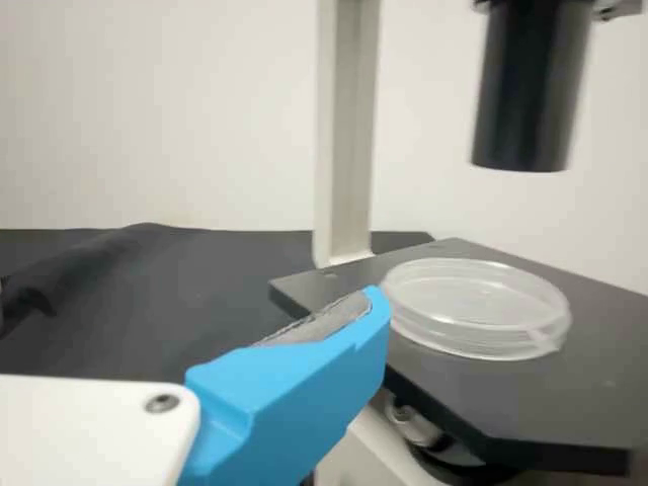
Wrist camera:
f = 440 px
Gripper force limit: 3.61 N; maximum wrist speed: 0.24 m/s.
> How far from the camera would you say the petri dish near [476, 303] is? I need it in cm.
24.6 centimeters.
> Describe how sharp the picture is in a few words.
Soft and slightly blurry
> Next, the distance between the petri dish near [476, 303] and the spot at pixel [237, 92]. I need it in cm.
89.5 centimeters.
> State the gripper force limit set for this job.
3.61 N
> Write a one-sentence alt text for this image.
A blue gripper finger reaches toward a clear round dish on a black platform, with a dark cylinder hanging above it.
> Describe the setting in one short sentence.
It is an indoor workspace with a plain, pale wall behind a dark-covered surface and a raised black platform.
